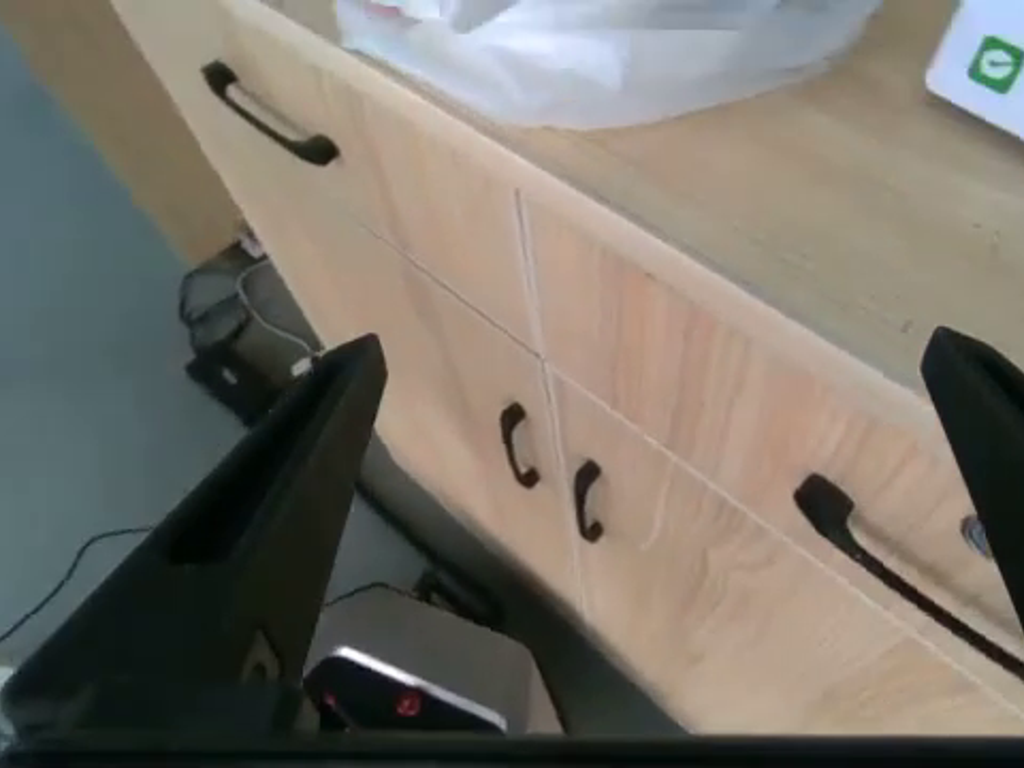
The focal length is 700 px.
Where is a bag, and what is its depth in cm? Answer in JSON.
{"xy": [551, 62], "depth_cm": 25.1}
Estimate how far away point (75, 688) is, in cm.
6.1
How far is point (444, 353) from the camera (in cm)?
51.5
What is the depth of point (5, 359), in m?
1.309
